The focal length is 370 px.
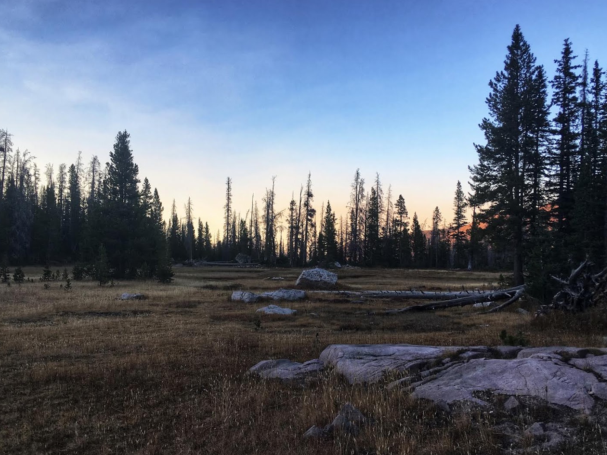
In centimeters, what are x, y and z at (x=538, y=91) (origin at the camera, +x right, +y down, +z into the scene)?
(1597, -924, 2538)

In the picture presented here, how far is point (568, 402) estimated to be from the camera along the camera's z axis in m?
4.64

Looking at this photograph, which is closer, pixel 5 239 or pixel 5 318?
pixel 5 318

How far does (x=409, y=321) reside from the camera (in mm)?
15813

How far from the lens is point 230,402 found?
6.06 metres

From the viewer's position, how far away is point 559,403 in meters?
4.66

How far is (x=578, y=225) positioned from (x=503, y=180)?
5.58 meters

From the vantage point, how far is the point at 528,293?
1714cm

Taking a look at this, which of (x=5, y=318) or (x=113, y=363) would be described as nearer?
(x=113, y=363)

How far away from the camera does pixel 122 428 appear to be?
211 inches

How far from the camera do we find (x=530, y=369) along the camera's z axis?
544 cm

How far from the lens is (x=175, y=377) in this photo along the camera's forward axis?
7.62m

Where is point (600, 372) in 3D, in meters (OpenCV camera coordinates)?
(4.21, 2.06, 5.22)

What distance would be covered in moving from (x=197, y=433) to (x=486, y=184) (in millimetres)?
26423

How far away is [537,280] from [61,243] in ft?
237

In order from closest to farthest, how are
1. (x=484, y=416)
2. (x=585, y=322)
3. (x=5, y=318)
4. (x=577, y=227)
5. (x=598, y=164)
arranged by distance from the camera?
(x=484, y=416)
(x=585, y=322)
(x=5, y=318)
(x=577, y=227)
(x=598, y=164)

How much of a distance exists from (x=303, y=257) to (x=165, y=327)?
193 feet

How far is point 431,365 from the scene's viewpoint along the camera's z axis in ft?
21.9

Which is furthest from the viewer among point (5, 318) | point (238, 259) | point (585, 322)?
point (238, 259)

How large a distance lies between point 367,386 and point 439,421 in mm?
1613

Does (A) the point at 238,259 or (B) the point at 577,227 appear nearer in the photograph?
(B) the point at 577,227

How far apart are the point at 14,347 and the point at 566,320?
665 inches

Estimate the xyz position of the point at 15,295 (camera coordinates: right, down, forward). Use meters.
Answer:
(-17.20, 4.07, 21.74)
